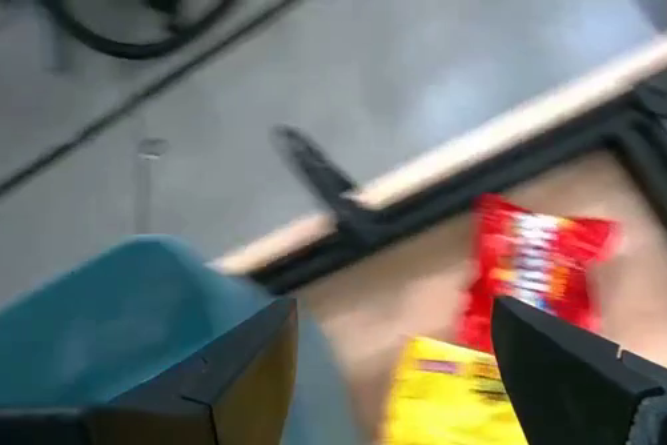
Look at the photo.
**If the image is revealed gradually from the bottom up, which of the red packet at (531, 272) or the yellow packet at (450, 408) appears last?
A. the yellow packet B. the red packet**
B.

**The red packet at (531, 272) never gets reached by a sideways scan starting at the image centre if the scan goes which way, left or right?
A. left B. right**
A.

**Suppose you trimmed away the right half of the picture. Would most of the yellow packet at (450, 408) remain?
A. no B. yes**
A.

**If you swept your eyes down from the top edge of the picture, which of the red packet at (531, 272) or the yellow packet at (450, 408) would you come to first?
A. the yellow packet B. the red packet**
B.

